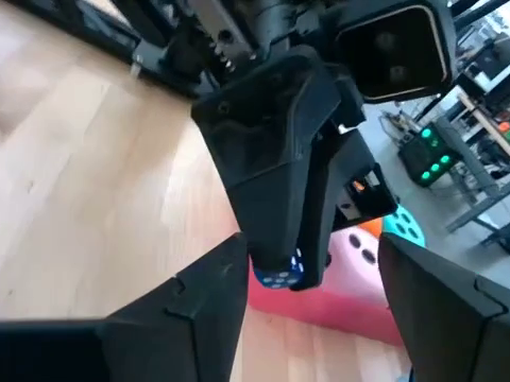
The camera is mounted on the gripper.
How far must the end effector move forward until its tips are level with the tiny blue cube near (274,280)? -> 0.009m
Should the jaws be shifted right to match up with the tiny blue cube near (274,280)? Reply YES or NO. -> NO
